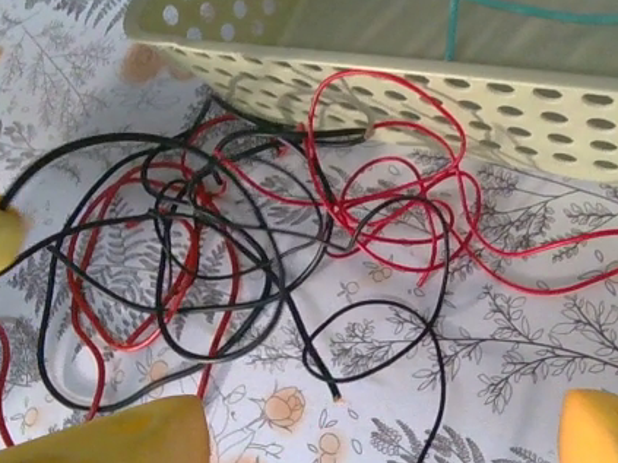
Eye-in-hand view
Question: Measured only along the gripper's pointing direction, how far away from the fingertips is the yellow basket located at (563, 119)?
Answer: 4.3 inches

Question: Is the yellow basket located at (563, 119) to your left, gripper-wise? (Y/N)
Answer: N

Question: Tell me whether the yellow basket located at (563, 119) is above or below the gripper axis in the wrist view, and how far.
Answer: up 0.8 inches

